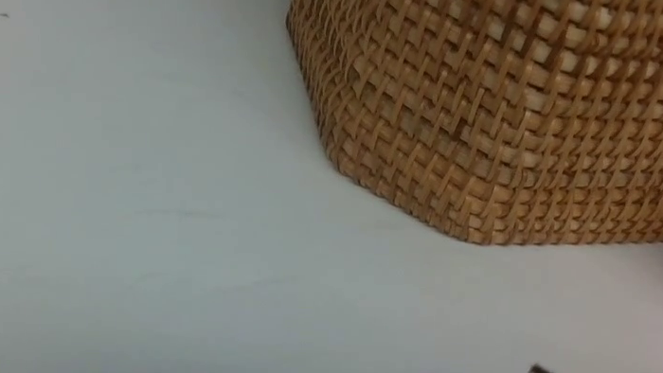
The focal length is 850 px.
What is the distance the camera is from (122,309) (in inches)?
9.60

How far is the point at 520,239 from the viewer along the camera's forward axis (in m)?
0.31

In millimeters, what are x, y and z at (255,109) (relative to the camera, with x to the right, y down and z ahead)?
(-30, -30, 333)

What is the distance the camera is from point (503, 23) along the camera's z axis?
257mm

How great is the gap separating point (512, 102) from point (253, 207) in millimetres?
91

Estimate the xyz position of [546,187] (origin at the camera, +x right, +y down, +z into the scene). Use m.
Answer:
(0.071, 0.001, 0.292)

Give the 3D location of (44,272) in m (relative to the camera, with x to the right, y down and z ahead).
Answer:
(-0.084, 0.025, 0.246)

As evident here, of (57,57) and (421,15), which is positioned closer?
(421,15)

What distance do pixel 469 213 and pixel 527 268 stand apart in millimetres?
31

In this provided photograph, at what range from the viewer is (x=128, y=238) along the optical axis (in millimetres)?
265

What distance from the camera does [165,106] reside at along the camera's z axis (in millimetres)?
319

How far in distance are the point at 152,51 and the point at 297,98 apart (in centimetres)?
6.1

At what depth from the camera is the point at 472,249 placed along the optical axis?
30.7 centimetres

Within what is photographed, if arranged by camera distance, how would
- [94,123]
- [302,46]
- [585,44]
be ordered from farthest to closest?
[302,46], [94,123], [585,44]

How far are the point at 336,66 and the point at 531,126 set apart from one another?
0.08 metres

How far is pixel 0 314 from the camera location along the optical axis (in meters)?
0.23

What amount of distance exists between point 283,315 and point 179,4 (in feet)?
0.57

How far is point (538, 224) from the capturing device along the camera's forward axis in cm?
30.6

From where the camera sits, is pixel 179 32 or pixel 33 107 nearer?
pixel 33 107

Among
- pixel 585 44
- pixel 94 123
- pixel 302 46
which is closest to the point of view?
pixel 585 44

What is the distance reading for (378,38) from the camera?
0.934 feet

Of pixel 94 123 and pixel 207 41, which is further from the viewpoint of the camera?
pixel 207 41
